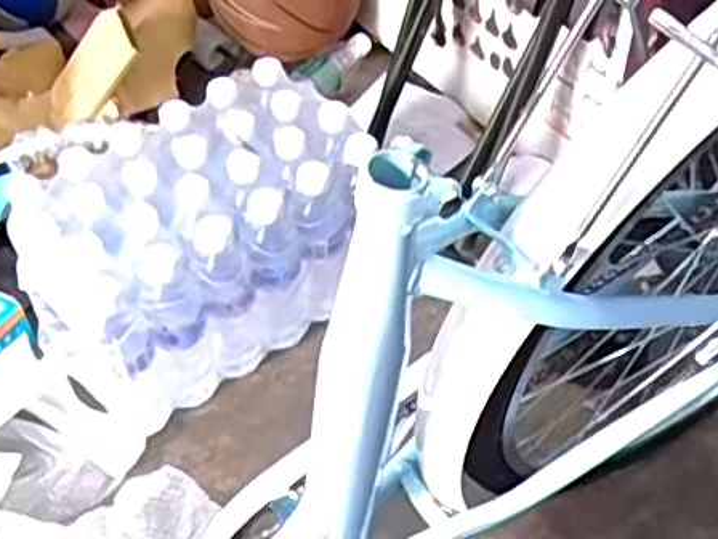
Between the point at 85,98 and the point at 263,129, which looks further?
the point at 85,98

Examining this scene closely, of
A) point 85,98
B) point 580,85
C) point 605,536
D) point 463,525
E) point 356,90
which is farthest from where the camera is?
point 356,90

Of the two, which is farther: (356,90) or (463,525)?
(356,90)

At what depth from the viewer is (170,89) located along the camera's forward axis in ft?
4.233

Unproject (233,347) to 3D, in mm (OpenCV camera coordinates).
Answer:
(-138, 85, 1000)

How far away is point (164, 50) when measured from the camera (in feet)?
4.181

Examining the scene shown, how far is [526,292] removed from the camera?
0.485 m

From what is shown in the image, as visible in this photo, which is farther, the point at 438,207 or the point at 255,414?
the point at 255,414

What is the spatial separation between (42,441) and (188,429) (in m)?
0.149

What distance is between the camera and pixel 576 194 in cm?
107.0

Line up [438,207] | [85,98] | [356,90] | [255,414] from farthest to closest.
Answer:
[356,90], [85,98], [255,414], [438,207]

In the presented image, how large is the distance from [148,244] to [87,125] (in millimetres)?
419

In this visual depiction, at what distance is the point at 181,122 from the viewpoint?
3.319ft

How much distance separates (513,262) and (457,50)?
0.829 meters

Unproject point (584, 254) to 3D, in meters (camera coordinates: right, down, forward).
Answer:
(0.124, -0.008, 0.502)

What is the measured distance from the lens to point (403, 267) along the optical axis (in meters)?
0.437

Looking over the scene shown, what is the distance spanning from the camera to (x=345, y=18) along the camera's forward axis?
1.347 meters

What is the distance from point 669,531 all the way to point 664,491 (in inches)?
1.76

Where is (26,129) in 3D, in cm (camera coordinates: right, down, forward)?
(-43.3, -18.3, 118.6)

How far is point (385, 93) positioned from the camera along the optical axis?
123.3 centimetres

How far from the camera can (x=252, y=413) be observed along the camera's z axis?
3.237ft

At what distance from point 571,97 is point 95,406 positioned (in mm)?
664

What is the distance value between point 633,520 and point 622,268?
30.4cm
